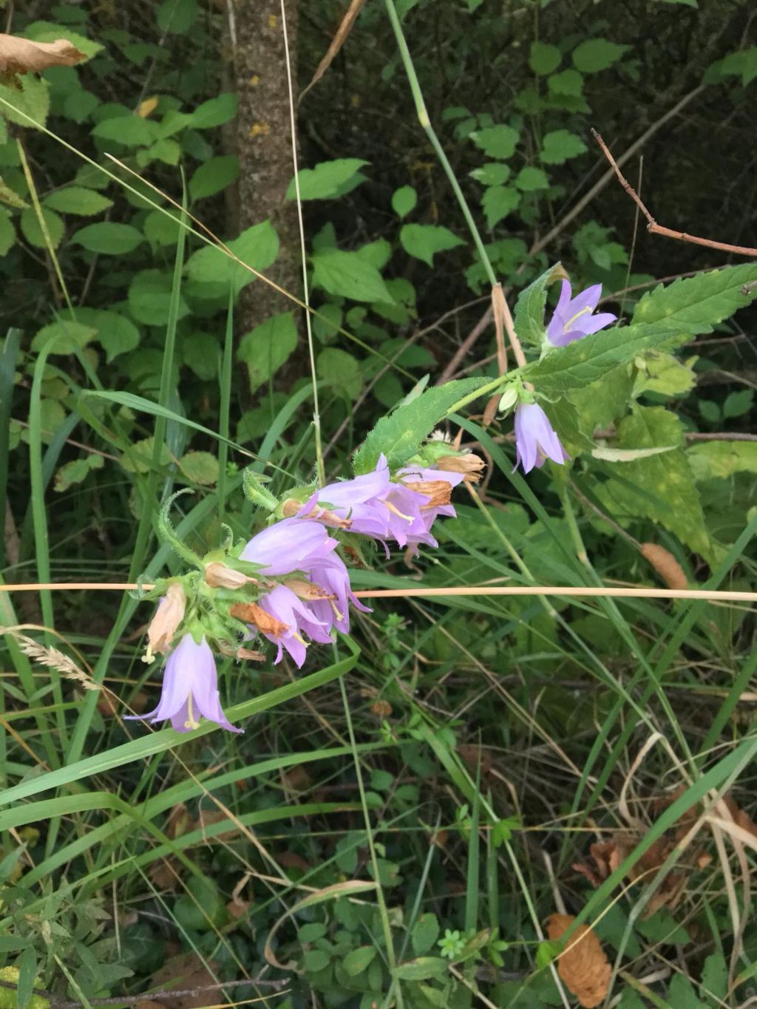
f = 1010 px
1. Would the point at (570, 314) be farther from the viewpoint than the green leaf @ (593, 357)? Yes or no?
yes
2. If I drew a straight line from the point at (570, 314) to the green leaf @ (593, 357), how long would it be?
around 6.0 centimetres
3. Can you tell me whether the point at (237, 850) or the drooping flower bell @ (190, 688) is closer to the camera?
the drooping flower bell @ (190, 688)
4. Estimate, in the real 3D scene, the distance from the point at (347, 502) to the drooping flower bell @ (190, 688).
around 7.9 centimetres
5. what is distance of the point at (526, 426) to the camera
around 38.3 centimetres
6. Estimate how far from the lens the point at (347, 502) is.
around 33.3 centimetres
